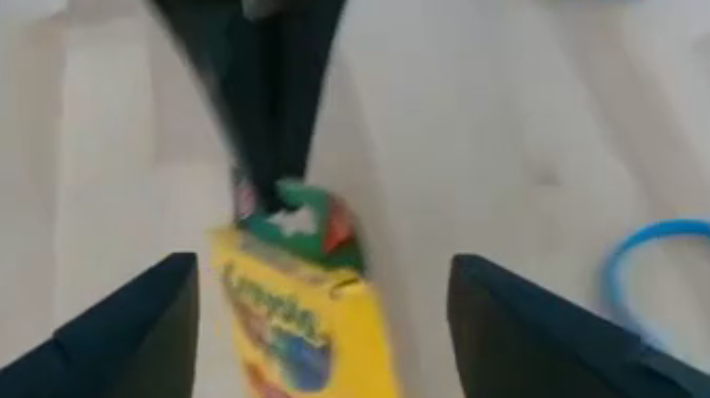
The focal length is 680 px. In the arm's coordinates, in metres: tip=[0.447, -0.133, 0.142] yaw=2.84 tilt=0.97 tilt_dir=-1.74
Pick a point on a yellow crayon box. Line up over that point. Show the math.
Yellow crayon box: at (310, 331)
Spot straight below the gripper: (348, 375)
Error right in the image ≈ -0.009 m
Error up in the image ≈ 0.011 m
Image right, in the arm's axes = (cos(yaw), sin(yaw)) = (cos(2.84), sin(2.84)) = (-0.955, 0.297)
Image up, in the arm's axes = (-sin(yaw), cos(yaw)) = (-0.297, -0.955)
Move = error right · image right + error up · image up = -0.009 · (-0.955, 0.297) + 0.011 · (-0.297, -0.955) = (0.005, -0.013) m
Goal = tip + move = (0.447, -0.133) + (0.005, -0.013) = (0.452, -0.146) m
Length of the move = √(0.005² + (-0.013)²) = 0.014 m
Lined up already (within 0.02 m)? 0.014 < 0.02, so yes
